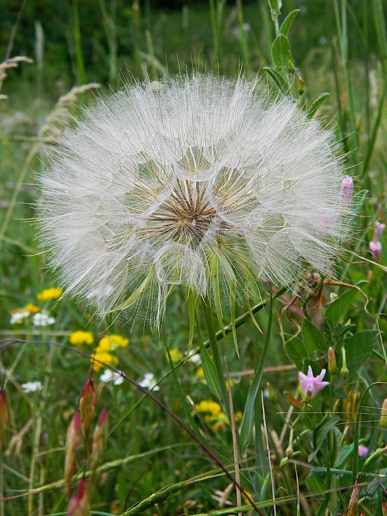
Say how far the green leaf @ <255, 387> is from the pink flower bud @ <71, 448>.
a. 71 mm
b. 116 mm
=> a
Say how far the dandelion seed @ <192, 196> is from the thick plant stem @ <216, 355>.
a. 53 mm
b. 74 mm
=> a
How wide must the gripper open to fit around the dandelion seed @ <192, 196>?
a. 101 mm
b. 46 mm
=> a
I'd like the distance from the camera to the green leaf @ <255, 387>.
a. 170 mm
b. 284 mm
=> b
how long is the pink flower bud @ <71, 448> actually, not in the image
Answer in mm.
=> 20 mm
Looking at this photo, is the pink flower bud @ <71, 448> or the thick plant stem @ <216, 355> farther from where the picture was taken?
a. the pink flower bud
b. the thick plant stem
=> b
